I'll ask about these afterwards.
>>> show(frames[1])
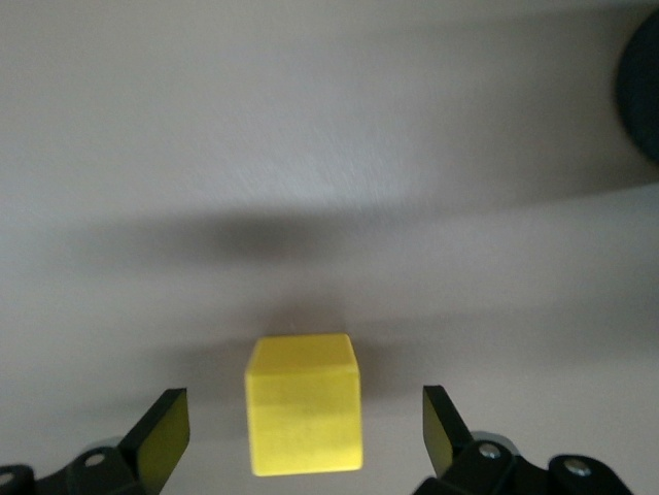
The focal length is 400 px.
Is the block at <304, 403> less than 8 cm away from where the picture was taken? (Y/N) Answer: N
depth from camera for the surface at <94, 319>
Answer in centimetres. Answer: 21.1
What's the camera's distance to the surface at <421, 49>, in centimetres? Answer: 20.7
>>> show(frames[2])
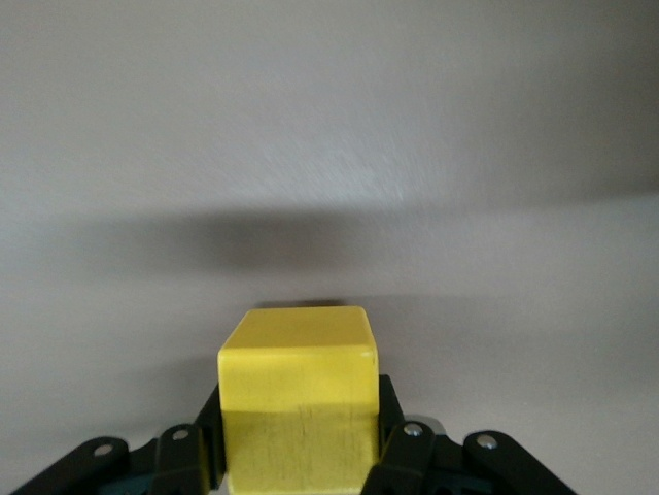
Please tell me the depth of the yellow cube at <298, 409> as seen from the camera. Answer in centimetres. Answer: 11.9
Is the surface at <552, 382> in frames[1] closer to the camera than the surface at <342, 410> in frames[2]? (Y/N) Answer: N
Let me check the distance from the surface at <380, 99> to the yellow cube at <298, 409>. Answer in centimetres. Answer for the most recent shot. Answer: 13.5
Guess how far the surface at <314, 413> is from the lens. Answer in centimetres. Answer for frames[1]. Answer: 17.4
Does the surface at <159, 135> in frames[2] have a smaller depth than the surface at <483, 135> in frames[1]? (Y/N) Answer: Y
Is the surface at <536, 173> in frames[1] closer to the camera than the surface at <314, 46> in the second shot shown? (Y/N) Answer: N
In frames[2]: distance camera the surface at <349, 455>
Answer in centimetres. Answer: 12.1
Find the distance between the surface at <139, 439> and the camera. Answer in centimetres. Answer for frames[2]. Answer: 19.2
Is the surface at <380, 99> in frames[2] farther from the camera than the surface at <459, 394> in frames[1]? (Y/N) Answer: N
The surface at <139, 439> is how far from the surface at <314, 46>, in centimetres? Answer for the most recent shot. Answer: 20.3
